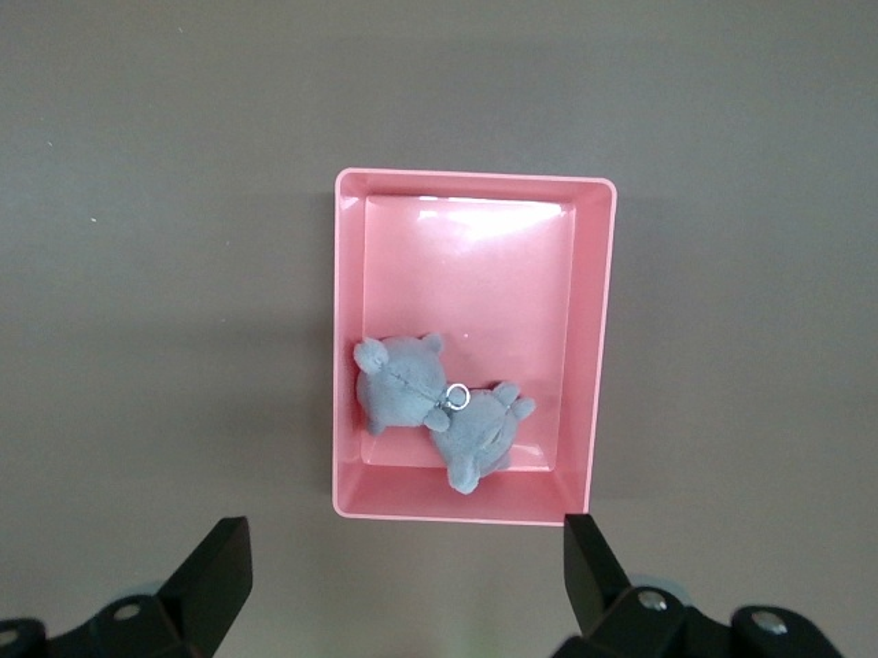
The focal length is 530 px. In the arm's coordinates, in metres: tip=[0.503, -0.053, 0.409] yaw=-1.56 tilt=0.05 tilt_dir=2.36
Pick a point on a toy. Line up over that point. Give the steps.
Toy: pixel (432, 406)
Where the gripper would land: (440, 330)
Error right in the picture: about -0.008 m
Error up in the picture: about -0.067 m
Picture right, in the arm's axes = (cos(yaw), sin(yaw)) = (cos(-1.56), sin(-1.56)) = (0.011, -1.000)
Picture up, in the arm's axes = (-sin(yaw), cos(yaw)) = (1.000, 0.011)
Move = error right * picture right + error up * picture up = -0.008 * (0.011, -1.000) + (-0.067) * (1.000, 0.011) = (-0.067, 0.007) m
New position = tip + move = (0.503, -0.053) + (-0.067, 0.007) = (0.436, -0.046) m
Distance to move = sqrt((-0.067)^2 + 0.007^2) = 0.067 m
Lined up to begin with (within 0.02 m)? 0.067 >= 0.02, so no
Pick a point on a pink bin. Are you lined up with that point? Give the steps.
Pink bin: pixel (479, 262)
Where the gripper would land: (440, 330)
Error right in the picture: about 0.042 m
Error up in the picture: about 0.072 m
Picture right, in the arm's axes = (cos(yaw), sin(yaw)) = (cos(-1.56), sin(-1.56)) = (0.011, -1.000)
Picture up, in the arm's axes = (-sin(yaw), cos(yaw)) = (1.000, 0.011)
Move = error right * picture right + error up * picture up = 0.042 * (0.011, -1.000) + 0.072 * (1.000, 0.011) = (0.072, -0.041) m
New position = tip + move = (0.503, -0.053) + (0.072, -0.041) = (0.575, -0.094) m
Distance to move = sqrt(0.072^2 + (-0.041)^2) = 0.083 m
Lined up (within 0.02 m)? 0.083 >= 0.02, so no
